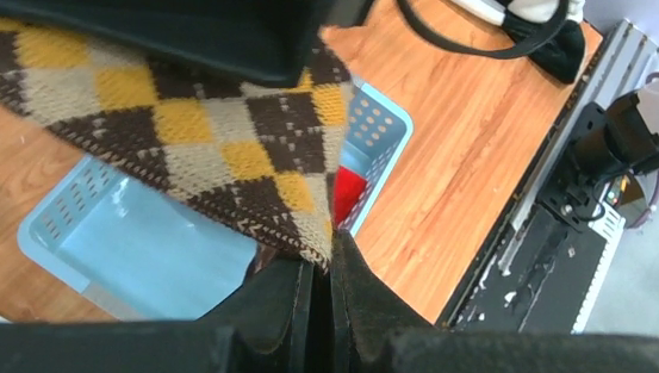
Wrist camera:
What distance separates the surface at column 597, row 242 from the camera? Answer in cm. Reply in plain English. 63.0 centimetres, roughly.
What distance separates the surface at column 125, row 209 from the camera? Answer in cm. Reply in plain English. 46.4 centimetres, roughly.
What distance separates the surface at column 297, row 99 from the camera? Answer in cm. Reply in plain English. 12.9 centimetres, roughly.
